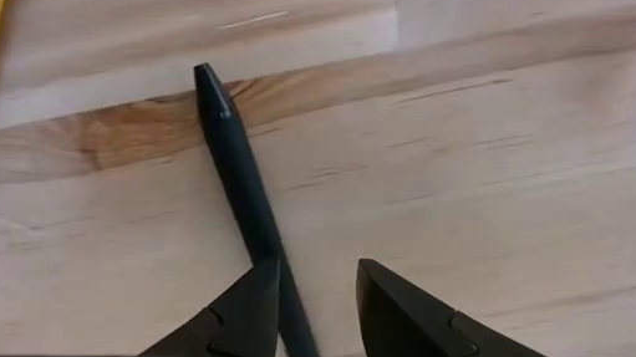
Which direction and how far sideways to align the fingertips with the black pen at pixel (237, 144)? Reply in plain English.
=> Should be 0.023 m left.
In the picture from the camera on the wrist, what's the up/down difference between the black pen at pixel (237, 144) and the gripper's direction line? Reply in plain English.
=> Around 0.036 m up, I think.
